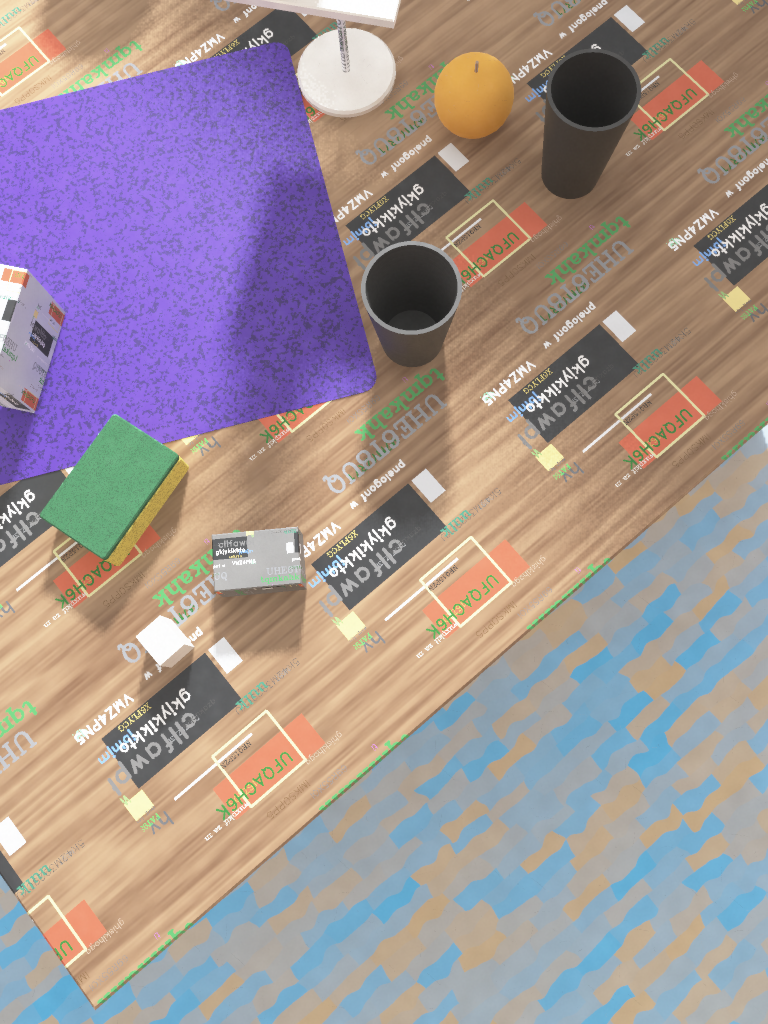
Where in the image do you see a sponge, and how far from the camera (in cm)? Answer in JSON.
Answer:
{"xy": [115, 490], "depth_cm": 65.9}

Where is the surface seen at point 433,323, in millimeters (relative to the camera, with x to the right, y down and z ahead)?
(38, -146, 712)

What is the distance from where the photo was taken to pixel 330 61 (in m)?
0.759

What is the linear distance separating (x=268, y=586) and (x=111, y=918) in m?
0.252

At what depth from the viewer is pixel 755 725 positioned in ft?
4.109

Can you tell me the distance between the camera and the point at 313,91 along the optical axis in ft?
2.474

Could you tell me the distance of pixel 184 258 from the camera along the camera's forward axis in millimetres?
734

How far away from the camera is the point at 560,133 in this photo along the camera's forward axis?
0.651 meters

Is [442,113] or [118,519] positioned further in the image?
[442,113]

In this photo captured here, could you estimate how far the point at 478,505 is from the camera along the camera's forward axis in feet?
2.246

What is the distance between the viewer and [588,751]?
1.253 m

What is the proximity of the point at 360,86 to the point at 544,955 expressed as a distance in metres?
1.057

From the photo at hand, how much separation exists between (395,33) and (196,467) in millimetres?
406

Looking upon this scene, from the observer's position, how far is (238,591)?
2.144 feet

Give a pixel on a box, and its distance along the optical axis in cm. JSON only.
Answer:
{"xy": [258, 562], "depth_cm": 64.8}

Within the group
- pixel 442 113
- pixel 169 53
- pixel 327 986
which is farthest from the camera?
pixel 327 986

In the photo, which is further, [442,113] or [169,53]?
[169,53]

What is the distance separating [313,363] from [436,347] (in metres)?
0.100

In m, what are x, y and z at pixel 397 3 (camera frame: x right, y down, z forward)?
(0.009, -0.333, 0.601)
